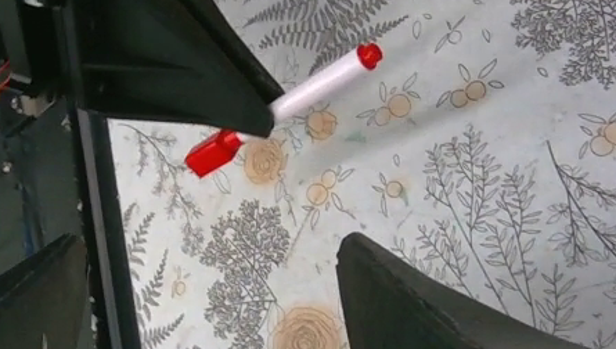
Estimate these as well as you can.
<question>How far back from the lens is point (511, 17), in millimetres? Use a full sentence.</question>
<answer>In camera coordinates, point (511, 17) has a depth of 293 millimetres.</answer>
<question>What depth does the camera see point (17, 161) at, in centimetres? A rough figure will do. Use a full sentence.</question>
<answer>The distance from the camera to point (17, 161) is 47 centimetres.</answer>
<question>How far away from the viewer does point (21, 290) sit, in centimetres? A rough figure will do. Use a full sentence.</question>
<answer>The camera is separated from point (21, 290) by 10 centimetres.</answer>
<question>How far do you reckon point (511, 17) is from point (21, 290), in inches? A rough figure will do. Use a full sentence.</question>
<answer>Between point (511, 17) and point (21, 290), the distance is 10 inches.</answer>
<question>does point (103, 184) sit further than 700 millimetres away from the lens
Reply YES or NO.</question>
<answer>NO</answer>
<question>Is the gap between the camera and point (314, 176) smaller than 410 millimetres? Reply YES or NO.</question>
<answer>YES</answer>
